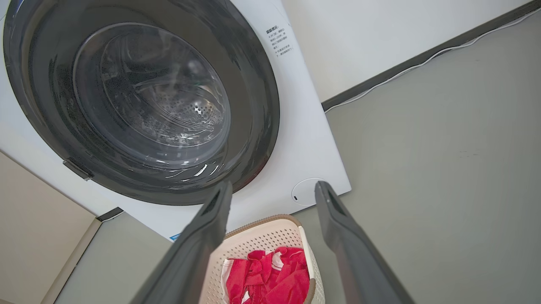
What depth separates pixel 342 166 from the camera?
1.607ft

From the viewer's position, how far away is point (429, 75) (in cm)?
69.6

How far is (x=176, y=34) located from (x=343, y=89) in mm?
681

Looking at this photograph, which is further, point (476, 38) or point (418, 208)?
point (476, 38)

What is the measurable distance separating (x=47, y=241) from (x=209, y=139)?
43.73 inches

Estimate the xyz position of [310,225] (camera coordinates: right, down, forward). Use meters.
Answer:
(0.109, 0.144, 0.564)

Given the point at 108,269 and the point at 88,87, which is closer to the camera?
the point at 88,87

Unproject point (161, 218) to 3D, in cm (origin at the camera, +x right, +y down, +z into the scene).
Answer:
(-29.3, 12.6, 57.3)

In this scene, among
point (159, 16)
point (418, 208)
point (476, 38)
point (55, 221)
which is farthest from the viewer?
point (55, 221)

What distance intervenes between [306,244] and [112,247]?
41.00 inches

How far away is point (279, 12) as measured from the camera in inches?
12.32

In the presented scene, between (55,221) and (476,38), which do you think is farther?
(55,221)

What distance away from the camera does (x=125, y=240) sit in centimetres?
96.5

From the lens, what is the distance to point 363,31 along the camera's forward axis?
2.317ft

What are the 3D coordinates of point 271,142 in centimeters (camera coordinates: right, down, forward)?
(0.4, -5.8, 42.5)

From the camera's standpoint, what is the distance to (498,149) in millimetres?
408

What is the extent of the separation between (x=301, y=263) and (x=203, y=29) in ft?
1.49

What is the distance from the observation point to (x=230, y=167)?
449mm

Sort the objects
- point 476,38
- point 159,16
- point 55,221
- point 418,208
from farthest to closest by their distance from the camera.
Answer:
point 55,221
point 476,38
point 418,208
point 159,16

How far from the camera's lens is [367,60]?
2.512 ft

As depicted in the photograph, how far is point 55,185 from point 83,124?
99.2cm

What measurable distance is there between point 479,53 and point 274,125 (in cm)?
75.7

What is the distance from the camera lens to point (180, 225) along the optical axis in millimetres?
593
